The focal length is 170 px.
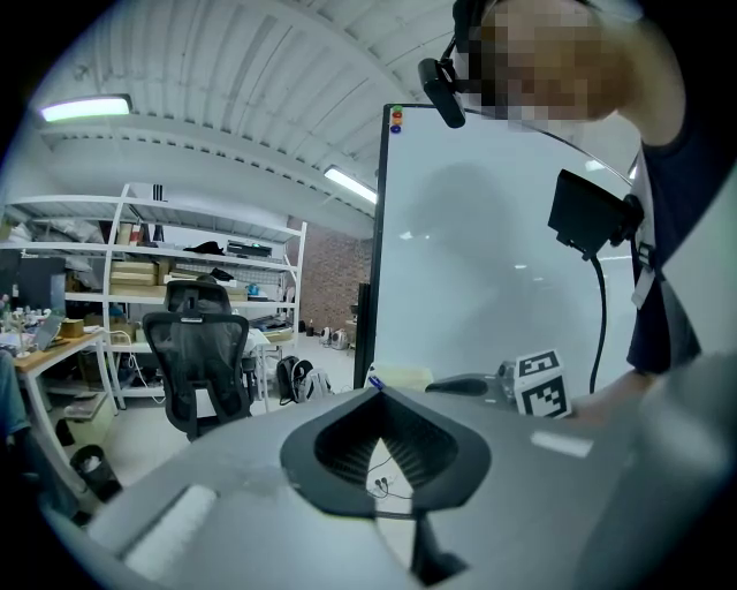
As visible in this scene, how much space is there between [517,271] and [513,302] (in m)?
0.07

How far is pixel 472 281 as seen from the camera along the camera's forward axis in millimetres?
333

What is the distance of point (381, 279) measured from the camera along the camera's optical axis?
35.8 cm

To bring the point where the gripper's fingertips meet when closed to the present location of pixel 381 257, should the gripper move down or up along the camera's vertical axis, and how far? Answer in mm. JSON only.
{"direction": "up", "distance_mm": 141}

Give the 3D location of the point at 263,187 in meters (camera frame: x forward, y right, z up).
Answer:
(1.962, -1.524, 1.571)

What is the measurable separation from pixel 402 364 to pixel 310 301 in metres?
4.94

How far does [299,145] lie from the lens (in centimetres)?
155.8

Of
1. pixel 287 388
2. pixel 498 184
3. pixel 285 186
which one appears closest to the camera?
pixel 498 184

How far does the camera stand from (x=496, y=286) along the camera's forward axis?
324 mm

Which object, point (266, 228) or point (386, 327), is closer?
point (386, 327)

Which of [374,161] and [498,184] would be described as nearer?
[498,184]

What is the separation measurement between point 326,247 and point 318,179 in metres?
2.43

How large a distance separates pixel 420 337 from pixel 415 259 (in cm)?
16.1

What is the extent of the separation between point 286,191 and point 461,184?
2.73 meters

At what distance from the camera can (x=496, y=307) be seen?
324 mm

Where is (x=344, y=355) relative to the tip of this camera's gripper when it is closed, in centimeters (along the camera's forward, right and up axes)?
(339.3, -56.8, -112.6)

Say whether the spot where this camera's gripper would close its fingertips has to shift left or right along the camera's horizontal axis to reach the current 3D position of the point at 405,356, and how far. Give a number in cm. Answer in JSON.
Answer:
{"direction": "right", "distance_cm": 6.4}

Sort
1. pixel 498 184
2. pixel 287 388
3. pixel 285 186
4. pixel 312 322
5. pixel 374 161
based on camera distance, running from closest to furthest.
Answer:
pixel 498 184
pixel 287 388
pixel 374 161
pixel 285 186
pixel 312 322

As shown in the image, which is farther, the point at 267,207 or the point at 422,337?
the point at 267,207

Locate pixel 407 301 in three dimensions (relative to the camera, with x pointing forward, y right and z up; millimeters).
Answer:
(353, 72, -5)

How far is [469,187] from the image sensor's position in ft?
1.08

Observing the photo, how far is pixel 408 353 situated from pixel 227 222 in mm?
2105

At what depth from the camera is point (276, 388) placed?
1696mm

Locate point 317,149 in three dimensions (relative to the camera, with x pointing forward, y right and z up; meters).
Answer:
(1.633, -0.645, 1.774)

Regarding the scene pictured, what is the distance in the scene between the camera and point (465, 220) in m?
0.33

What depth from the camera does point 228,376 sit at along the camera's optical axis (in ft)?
2.36

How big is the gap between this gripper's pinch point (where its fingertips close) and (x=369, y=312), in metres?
0.25
